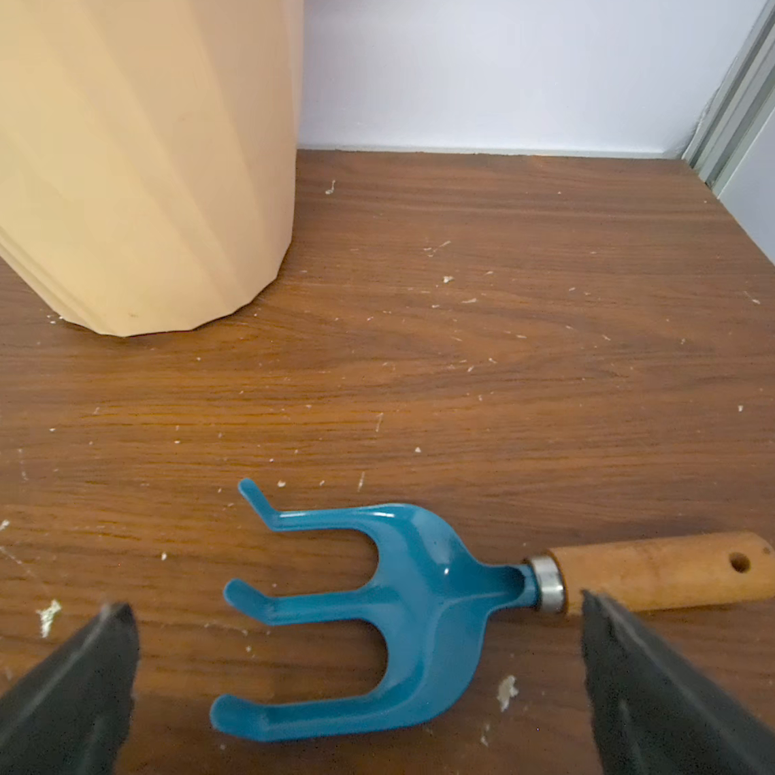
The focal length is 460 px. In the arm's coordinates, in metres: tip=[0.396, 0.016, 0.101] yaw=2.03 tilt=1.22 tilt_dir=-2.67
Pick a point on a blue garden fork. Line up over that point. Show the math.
Blue garden fork: pixel (430, 595)
Going straight down, the gripper lands at: (355, 709)
Error right in the picture ≈ 0.028 m
Error up in the picture ≈ 0.032 m
Picture right, in the arm's axes = (cos(yaw), sin(yaw)) = (cos(2.03), sin(2.03)) = (-0.443, 0.896)
Picture up, in the arm's axes = (-sin(yaw), cos(yaw)) = (-0.896, -0.443)
Move = error right × picture right + error up × picture up = 0.028 × (-0.443, 0.896) + 0.032 × (-0.896, -0.443) = (-0.041, 0.011) m
Goal = tip + move = (0.396, 0.016) + (-0.041, 0.011) = (0.355, 0.027) m
Distance to move = √((-0.041)² + 0.011²) = 0.042 m
Lined up before the move (within 0.02 m)? 0.042 ≥ 0.02, so no
